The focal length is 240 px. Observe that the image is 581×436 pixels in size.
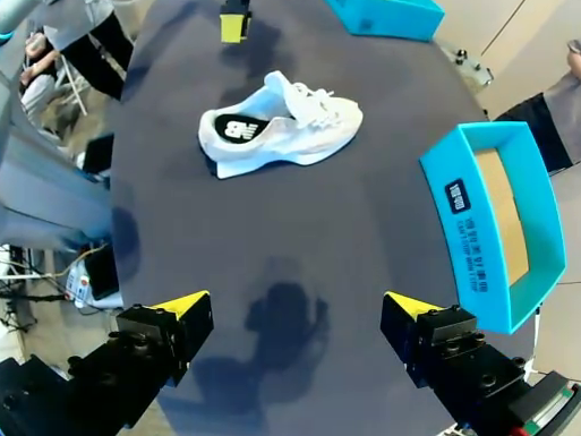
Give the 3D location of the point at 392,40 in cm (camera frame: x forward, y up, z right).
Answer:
(51.1, 52.4, 29.8)

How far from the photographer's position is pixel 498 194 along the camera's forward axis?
1.388 ft

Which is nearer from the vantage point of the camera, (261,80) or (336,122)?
(336,122)

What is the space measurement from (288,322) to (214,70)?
552 mm

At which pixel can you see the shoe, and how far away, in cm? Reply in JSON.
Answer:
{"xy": [275, 129], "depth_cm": 32.2}

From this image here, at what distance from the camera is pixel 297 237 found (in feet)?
1.300

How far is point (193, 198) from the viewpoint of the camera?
40.3 centimetres

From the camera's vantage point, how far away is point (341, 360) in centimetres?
35.7

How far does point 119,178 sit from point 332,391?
0.591 metres

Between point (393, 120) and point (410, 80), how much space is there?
0.164m

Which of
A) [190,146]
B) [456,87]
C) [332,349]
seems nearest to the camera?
[332,349]

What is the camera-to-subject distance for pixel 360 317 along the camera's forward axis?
1.225ft

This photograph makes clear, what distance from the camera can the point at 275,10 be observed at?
20.49 inches

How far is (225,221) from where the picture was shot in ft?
1.304

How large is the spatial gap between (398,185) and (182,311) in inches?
16.92

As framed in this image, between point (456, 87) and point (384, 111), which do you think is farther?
point (456, 87)

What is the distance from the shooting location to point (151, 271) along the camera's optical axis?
0.375 metres

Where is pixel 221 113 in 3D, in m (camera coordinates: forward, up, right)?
(0.335, 0.161, -0.108)
